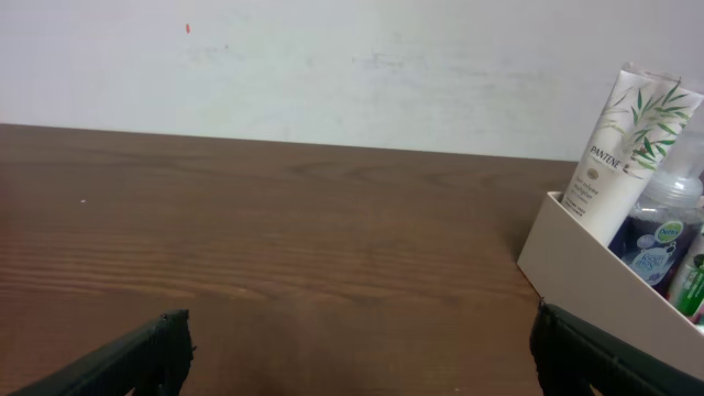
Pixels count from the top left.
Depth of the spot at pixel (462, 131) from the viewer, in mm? 612
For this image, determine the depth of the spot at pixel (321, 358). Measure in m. 0.270
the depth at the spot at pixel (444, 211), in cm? 46.4
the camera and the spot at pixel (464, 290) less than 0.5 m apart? Yes
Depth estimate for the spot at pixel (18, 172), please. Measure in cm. 45.1
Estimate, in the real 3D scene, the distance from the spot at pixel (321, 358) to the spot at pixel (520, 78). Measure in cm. 52.0
